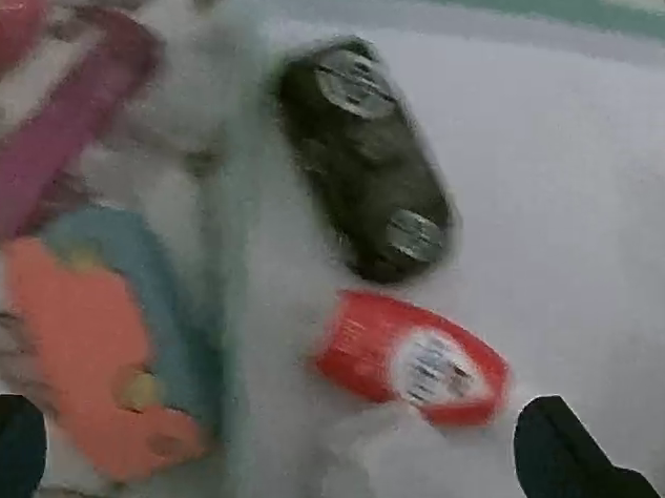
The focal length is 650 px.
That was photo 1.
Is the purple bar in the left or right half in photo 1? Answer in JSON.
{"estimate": "left"}

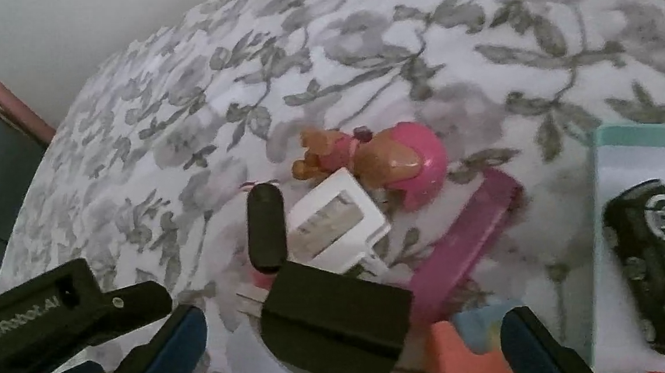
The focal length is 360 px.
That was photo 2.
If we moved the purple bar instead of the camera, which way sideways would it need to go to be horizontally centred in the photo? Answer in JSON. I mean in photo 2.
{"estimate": "left"}

